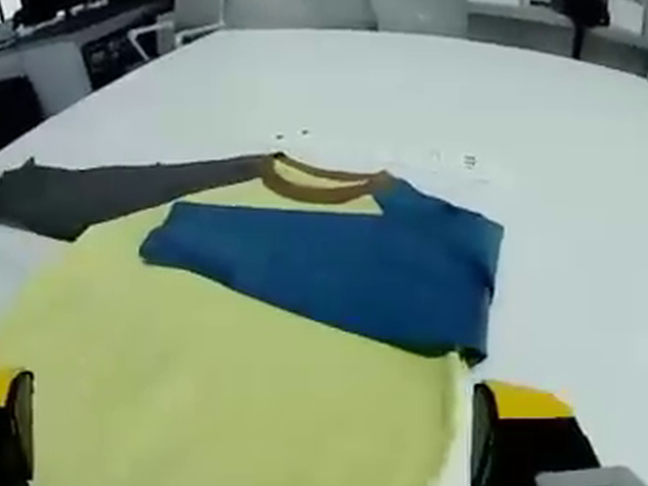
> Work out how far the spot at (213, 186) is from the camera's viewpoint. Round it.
The camera is 40 cm from the spot at (213, 186).
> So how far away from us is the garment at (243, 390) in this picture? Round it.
The garment at (243, 390) sits about 24 cm away.
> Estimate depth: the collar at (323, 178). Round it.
Depth: 41 cm.
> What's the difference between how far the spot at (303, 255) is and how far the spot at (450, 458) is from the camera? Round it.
Estimated 12 cm.
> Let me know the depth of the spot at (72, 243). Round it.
Looks like 33 cm.
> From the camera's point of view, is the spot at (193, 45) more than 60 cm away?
yes
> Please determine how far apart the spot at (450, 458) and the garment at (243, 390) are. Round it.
13 cm
